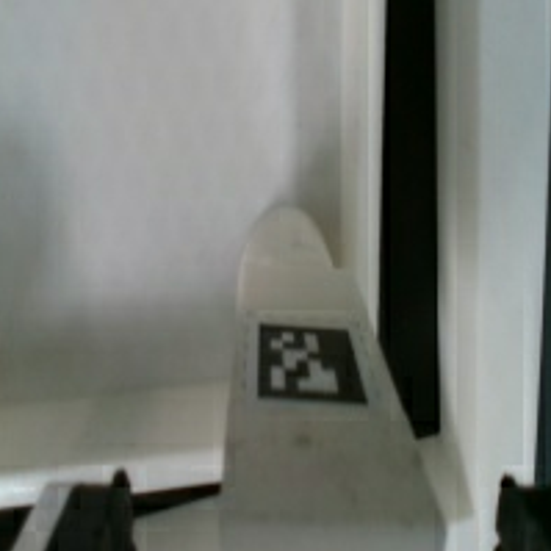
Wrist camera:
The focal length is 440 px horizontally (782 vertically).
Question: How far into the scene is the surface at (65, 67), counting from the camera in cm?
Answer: 13.7

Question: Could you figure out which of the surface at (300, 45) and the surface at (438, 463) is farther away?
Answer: surface at (438, 463)

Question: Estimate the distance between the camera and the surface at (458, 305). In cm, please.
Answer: 14.4

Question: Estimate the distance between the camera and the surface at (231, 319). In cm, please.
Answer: 15.5

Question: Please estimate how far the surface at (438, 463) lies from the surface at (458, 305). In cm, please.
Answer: 3.8

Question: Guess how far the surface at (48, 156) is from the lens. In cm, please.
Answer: 14.1

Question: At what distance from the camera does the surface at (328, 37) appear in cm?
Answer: 13.9

